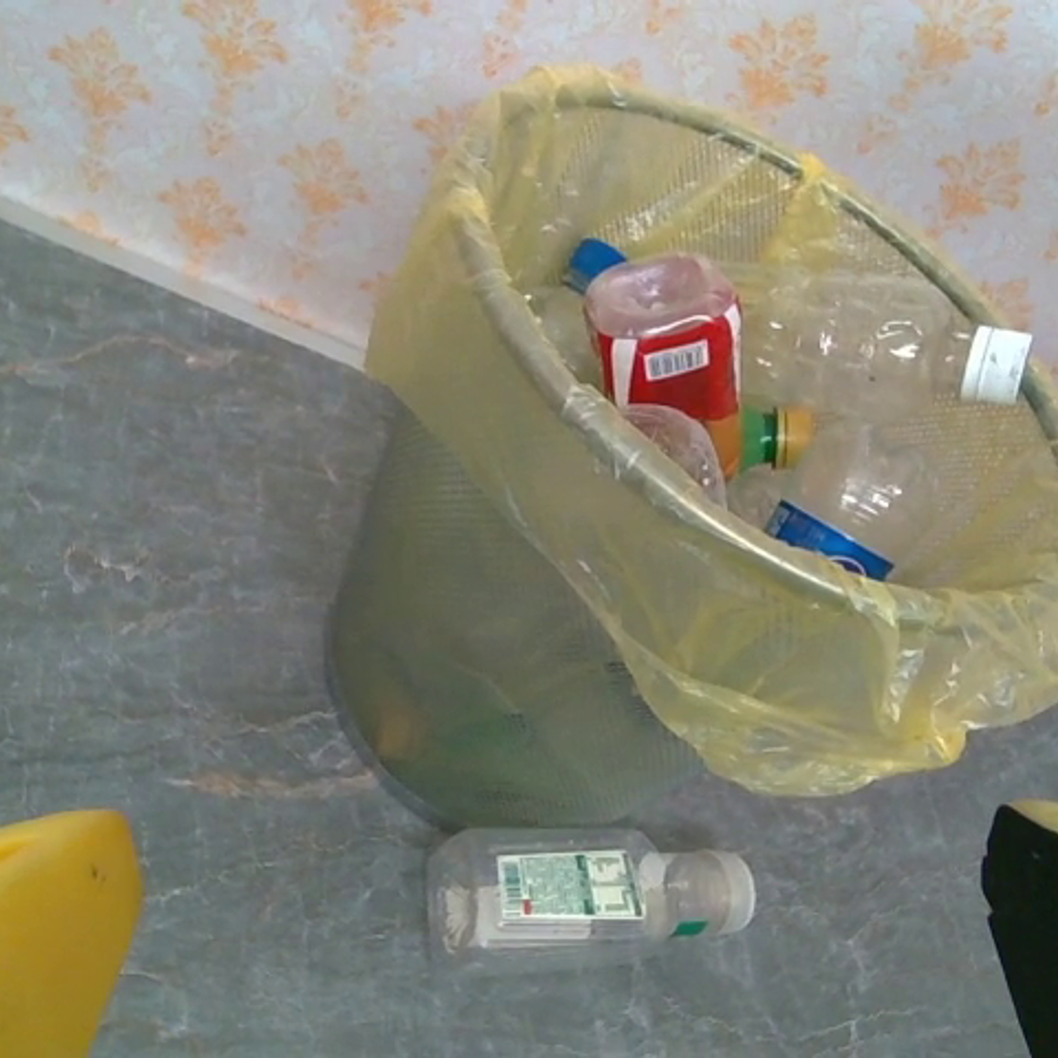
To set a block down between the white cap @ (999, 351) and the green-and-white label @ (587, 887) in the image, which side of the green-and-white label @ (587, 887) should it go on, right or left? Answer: Right.
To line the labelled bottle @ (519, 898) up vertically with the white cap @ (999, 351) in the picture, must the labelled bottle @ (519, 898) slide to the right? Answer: Yes.
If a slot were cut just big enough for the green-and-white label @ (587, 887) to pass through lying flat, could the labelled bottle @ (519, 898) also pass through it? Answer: No.
